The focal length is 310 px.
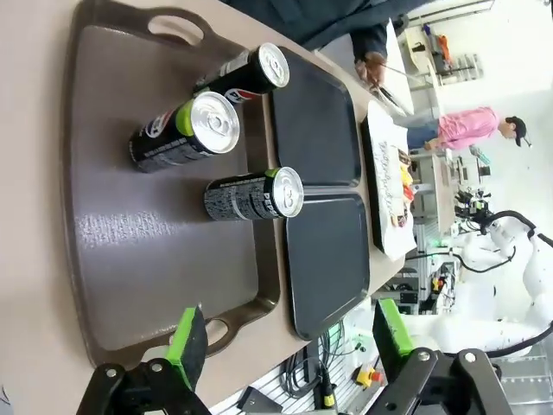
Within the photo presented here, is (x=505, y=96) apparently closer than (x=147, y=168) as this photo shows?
No

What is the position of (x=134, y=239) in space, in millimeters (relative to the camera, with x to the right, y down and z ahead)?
(-147, 28, 301)

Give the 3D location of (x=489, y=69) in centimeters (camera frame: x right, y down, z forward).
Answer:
(228.9, -152.9, 257.1)

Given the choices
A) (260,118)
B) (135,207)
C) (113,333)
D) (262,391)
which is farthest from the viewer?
(262,391)

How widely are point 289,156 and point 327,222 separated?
169mm

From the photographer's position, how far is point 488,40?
2.518m

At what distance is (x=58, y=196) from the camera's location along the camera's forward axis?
239 mm

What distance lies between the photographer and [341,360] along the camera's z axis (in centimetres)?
96.4

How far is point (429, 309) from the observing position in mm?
2369

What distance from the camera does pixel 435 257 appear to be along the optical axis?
2378mm

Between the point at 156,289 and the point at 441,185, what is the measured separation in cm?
249.2

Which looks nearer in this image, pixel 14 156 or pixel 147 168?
pixel 14 156

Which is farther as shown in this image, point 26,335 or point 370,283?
point 370,283

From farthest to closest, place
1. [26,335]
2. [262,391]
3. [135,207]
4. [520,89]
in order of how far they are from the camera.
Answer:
1. [520,89]
2. [262,391]
3. [135,207]
4. [26,335]

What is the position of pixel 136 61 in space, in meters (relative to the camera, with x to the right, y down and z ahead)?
(-0.161, -0.172, 0.306)

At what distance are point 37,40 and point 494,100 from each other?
3613 mm

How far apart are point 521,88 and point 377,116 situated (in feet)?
9.571

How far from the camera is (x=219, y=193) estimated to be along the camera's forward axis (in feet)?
1.146

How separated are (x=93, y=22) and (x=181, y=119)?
186 millimetres

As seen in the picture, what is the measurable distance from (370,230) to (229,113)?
0.647m

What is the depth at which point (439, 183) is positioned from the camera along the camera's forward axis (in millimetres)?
2270

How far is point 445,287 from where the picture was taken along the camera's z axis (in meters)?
2.380

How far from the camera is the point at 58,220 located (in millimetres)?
238
